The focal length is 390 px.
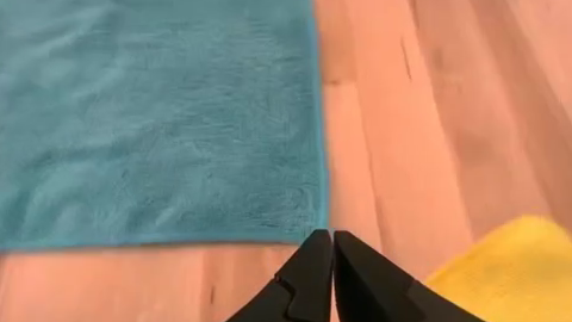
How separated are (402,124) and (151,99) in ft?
0.492

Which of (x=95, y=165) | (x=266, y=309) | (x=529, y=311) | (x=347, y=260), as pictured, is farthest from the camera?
(x=95, y=165)

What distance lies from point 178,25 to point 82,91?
3.02 inches

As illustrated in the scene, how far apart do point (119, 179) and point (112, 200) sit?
1.3cm

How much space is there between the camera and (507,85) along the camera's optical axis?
234mm

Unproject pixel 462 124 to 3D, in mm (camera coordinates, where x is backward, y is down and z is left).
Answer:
(-221, -21, -102)

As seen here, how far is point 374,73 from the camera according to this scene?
24.2cm

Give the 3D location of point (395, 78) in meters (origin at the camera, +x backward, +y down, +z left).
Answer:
(-0.240, -0.051, -0.068)

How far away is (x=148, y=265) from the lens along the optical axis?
18.5cm

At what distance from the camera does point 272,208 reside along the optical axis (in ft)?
0.652

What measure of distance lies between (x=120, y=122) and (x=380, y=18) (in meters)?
0.182

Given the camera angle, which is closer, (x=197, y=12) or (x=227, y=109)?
(x=227, y=109)

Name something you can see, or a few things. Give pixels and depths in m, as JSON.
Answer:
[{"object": "yellow towel", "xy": [526, 272], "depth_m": 0.168}]

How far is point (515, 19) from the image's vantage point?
26.3 centimetres

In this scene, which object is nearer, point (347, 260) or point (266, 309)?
point (266, 309)

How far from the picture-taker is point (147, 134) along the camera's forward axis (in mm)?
225

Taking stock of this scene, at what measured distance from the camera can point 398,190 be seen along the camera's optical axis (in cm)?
20.1

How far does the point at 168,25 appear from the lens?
0.270 m
